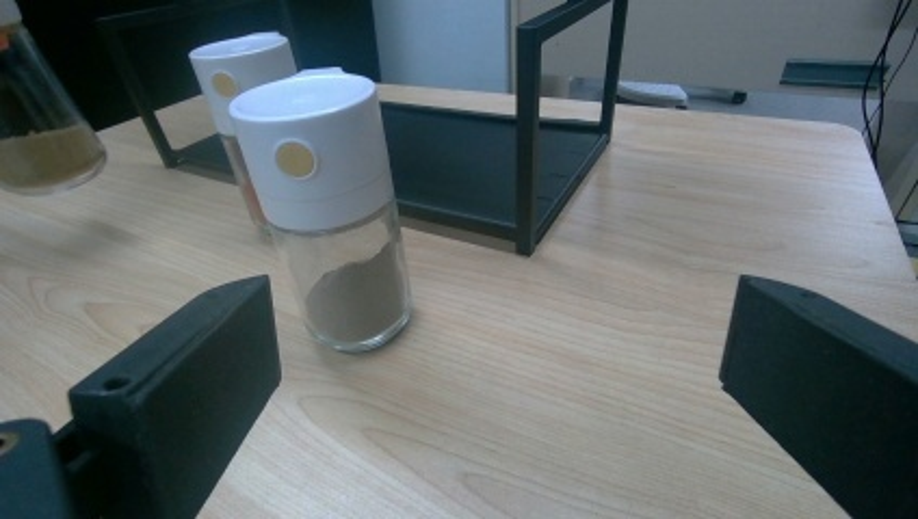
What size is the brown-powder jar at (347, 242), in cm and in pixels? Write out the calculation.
True size ≈ 14.1 cm
Edges: (294, 76), (380, 346)
Apparent size = √((380 - 294)² + (346 - 76)²) = 283 px
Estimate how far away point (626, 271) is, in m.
0.307
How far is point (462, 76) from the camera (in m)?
1.921
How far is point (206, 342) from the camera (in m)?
0.068
